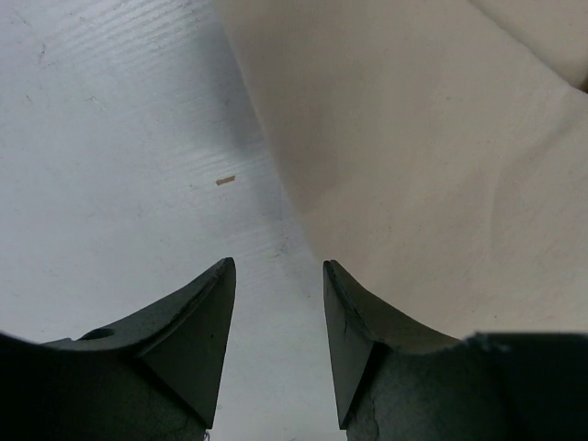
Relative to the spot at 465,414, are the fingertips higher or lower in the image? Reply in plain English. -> In the image, the fingertips appear higher than the spot at 465,414.
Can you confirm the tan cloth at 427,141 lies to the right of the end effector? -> Yep
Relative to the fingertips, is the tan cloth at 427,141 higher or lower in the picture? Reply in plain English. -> In the picture, the tan cloth at 427,141 appears higher than the fingertips.
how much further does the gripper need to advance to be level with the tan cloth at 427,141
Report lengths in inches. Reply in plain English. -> 2.7 inches forward.
